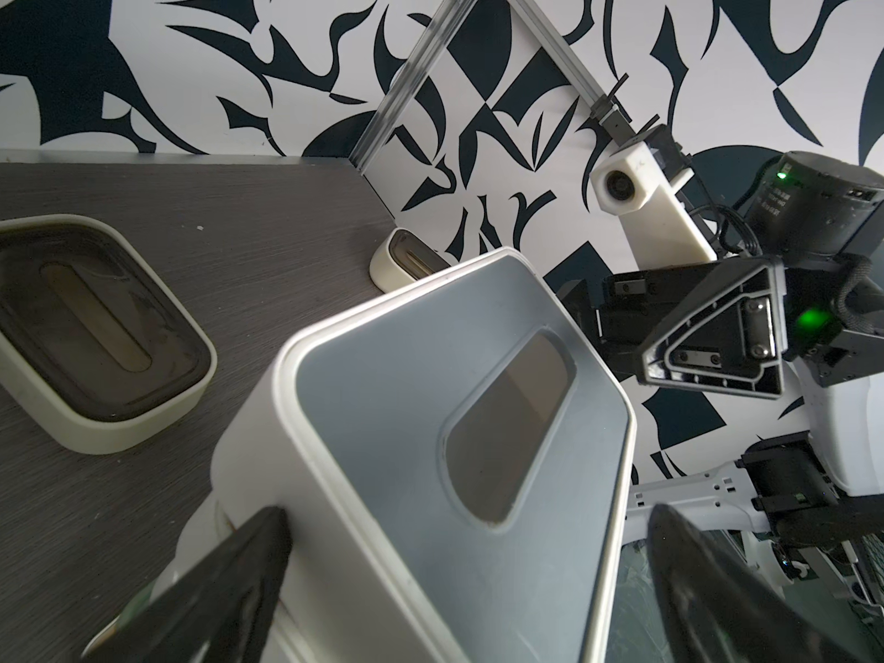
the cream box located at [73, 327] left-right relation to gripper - left
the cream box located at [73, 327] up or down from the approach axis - down
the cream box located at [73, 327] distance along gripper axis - 21.1 cm
